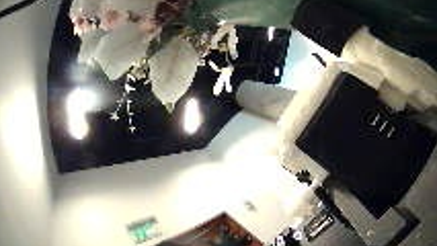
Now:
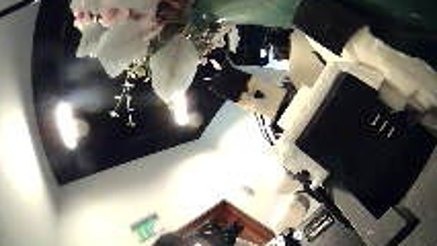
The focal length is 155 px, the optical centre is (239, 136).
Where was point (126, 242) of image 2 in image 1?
[121, 242]
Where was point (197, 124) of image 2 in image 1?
[201, 133]
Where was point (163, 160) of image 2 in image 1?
[164, 165]
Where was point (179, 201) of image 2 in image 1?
[179, 208]
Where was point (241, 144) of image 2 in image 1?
[245, 158]
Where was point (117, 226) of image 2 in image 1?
[114, 225]
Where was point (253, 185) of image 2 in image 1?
[255, 201]
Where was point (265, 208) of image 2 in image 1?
[266, 225]
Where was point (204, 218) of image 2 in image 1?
[202, 228]
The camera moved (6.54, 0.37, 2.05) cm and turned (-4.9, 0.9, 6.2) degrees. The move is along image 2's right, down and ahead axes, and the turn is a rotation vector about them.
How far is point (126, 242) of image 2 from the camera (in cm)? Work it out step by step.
Match in image 1: (121, 242)
Lens distortion: too large to triangulate
Depth by eye ≈ 110.6 cm
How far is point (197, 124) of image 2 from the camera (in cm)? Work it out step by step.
Match in image 1: (201, 133)
Lens distortion: small
With the camera's turn undone = (201, 133) rotated by (4.9, -0.9, -6.2) degrees = (197, 124)
Disparity in x = 197 - 197 = 0 px, too small to triangulate
Depth by eye ≈ 305.7 cm
